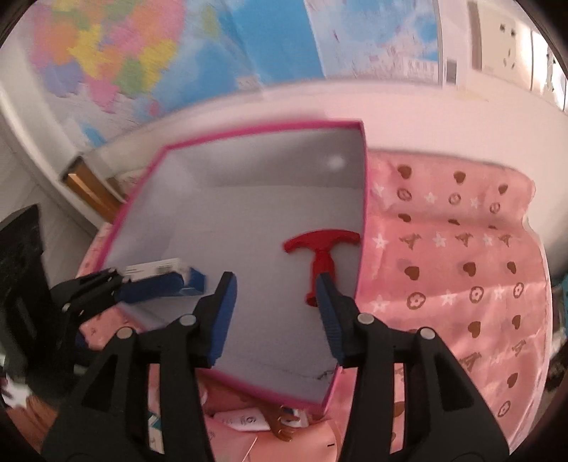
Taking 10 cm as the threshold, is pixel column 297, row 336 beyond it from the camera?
Yes.
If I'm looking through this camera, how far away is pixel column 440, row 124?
Approximately 17.9 cm.
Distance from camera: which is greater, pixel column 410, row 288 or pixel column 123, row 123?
Pixel column 123, row 123.
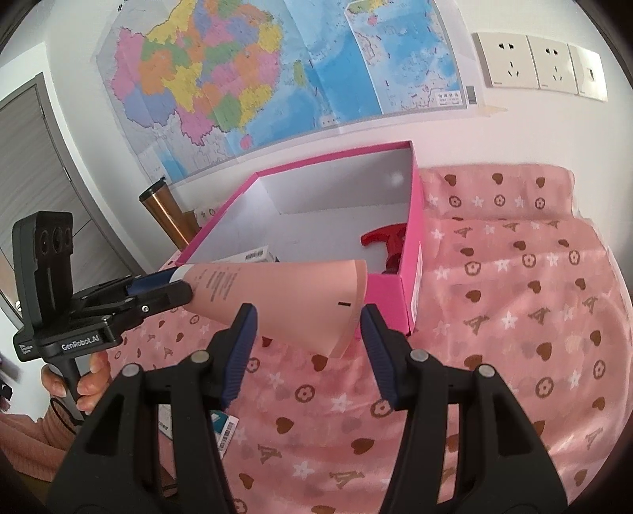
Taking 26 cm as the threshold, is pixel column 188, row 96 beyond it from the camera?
Yes.
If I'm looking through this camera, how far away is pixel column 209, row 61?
Approximately 34.1 cm.
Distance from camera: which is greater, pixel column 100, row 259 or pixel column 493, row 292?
Pixel column 100, row 259.
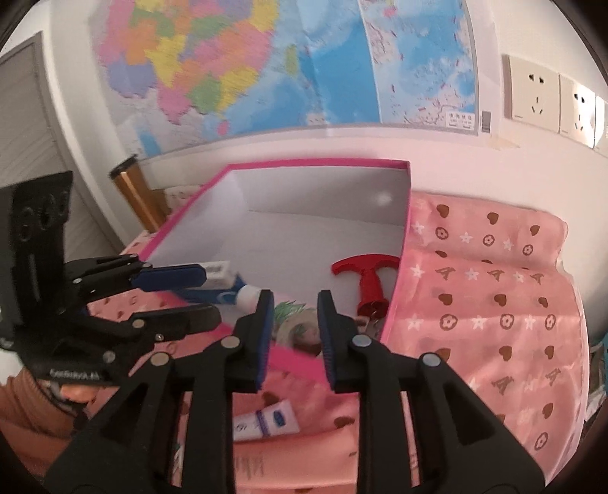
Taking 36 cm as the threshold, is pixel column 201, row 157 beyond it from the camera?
Yes.
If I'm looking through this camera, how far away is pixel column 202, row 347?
Approximately 25.5 cm.
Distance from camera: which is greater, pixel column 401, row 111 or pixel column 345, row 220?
Pixel column 345, row 220.
